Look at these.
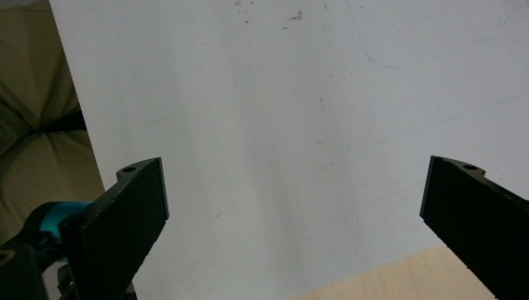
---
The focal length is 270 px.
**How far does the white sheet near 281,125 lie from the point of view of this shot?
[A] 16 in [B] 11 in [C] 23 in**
[B]

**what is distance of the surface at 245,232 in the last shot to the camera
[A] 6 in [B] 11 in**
[B]

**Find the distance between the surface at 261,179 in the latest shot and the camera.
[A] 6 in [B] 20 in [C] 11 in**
[C]

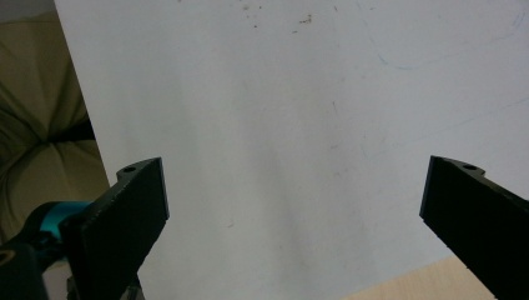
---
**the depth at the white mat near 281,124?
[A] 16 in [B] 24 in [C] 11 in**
[C]

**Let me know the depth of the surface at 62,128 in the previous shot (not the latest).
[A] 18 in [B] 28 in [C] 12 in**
[A]

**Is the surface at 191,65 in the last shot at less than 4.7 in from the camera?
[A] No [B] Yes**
[A]

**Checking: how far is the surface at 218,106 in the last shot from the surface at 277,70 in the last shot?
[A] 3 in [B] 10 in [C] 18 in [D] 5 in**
[A]

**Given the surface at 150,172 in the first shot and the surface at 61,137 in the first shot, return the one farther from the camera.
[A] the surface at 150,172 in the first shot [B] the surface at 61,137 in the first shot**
[B]

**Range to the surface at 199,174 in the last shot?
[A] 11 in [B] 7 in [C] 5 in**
[A]

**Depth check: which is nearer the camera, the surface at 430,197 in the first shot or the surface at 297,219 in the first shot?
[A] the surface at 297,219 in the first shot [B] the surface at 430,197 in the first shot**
[B]

